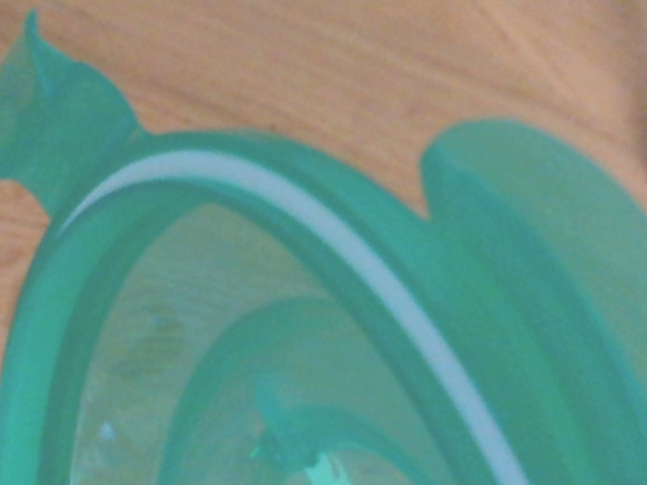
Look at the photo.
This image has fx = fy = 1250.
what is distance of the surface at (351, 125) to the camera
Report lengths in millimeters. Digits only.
432
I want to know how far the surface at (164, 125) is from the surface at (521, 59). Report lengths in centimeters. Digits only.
13.2
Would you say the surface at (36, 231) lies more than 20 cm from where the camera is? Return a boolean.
True
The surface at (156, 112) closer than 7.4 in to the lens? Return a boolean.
False
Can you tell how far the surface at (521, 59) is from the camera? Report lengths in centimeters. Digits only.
45.2
